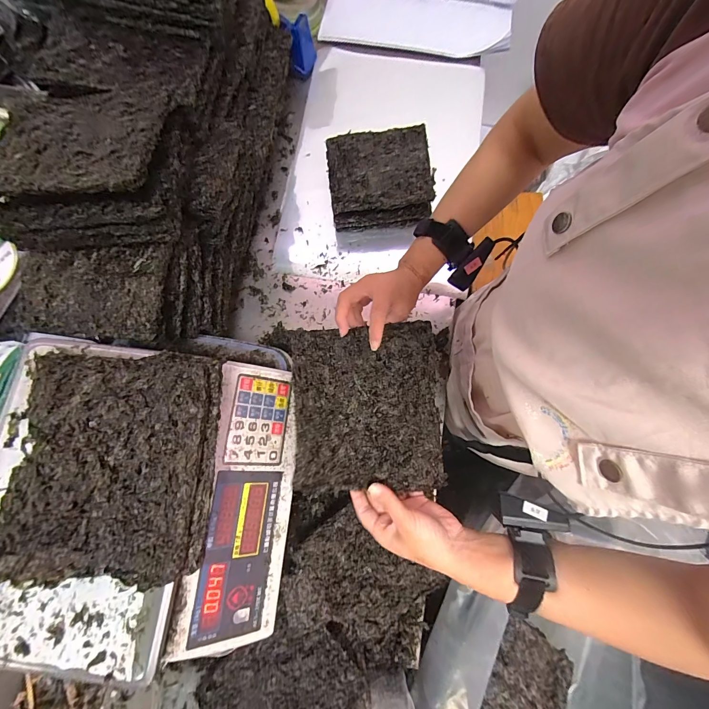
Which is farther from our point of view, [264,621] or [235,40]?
[235,40]

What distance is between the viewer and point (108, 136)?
382 millimetres

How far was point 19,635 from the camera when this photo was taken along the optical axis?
32.6 cm

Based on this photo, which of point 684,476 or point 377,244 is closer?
point 684,476

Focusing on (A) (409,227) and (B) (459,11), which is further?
(B) (459,11)

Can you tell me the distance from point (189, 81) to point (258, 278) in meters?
0.33

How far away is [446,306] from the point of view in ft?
2.29

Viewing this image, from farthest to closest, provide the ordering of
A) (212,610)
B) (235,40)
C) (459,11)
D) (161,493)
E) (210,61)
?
1. (459,11)
2. (235,40)
3. (210,61)
4. (212,610)
5. (161,493)

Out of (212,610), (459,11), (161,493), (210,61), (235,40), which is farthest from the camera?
(459,11)

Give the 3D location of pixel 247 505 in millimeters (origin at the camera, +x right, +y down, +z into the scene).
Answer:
(-133, 187, 408)

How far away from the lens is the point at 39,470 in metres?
0.31

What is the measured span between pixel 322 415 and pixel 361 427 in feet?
0.16

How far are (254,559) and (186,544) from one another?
0.13m

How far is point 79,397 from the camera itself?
32.0cm

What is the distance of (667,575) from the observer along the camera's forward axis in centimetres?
29.7

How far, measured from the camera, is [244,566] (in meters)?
0.40

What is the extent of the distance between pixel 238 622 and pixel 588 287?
49.2 centimetres

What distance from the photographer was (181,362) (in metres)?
0.33

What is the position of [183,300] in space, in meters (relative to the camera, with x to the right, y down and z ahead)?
(-0.253, -0.080, 0.487)

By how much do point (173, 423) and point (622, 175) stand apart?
15.61 inches

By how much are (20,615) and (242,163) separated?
2.151 ft

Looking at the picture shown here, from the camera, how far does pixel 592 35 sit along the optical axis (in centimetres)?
23.1

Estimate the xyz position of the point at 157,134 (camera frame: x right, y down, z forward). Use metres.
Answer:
(-0.235, -0.263, 0.393)
